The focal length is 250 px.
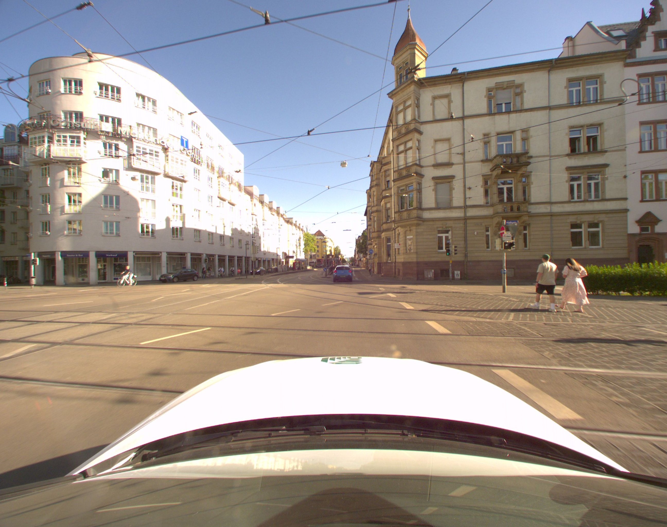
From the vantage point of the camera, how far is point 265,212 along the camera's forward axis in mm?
59241

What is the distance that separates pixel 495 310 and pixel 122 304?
624 inches

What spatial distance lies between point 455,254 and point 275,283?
16.0 meters

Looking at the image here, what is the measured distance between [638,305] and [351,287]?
12995 mm

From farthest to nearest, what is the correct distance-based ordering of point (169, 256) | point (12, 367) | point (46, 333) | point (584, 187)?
point (169, 256) → point (584, 187) → point (46, 333) → point (12, 367)

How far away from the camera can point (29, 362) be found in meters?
4.87

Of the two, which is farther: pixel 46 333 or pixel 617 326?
pixel 46 333

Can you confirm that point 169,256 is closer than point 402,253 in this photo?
No

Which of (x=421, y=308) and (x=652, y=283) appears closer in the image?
(x=421, y=308)

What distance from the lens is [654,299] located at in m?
10.4

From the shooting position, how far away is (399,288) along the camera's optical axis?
16215mm

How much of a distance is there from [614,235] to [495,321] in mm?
22174

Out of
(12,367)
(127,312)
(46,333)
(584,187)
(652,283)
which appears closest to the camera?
(12,367)

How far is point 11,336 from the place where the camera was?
22.2 ft

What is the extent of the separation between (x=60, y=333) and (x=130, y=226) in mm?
25642

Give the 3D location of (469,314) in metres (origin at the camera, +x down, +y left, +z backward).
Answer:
(1.66, -4.23, -8.03)

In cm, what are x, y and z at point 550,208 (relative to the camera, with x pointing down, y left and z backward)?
(-434, -1754, -2058)

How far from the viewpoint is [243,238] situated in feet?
158

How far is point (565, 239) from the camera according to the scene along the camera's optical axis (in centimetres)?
2054

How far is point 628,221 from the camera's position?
19.7 m

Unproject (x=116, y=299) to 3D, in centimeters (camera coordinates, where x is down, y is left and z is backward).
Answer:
(202, 1228, -1381)

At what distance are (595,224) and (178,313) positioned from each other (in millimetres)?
32365

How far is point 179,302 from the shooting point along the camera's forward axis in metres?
11.9
